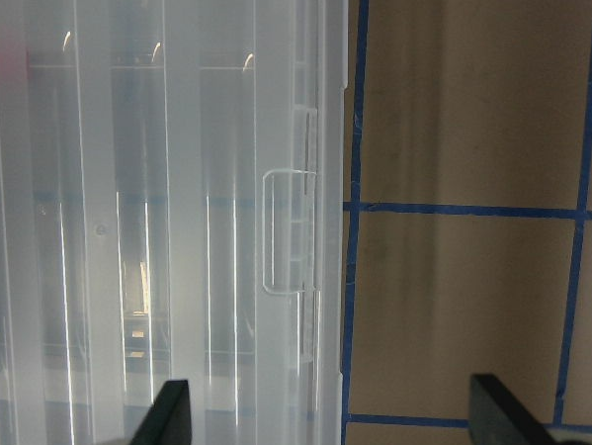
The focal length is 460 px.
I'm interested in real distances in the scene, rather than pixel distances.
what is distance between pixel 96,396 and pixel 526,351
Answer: I'd say 44.3 centimeters.
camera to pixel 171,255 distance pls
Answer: Somewhere near 42.4 centimeters.
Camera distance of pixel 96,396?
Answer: Its depth is about 43.8 centimeters.
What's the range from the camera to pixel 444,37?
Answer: Close to 46.3 centimeters.
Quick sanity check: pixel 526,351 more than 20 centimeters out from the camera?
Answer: Yes
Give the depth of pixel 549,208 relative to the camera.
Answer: It's 47.8 centimeters away.
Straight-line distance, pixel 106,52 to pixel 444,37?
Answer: About 32.5 centimeters, straight-line.
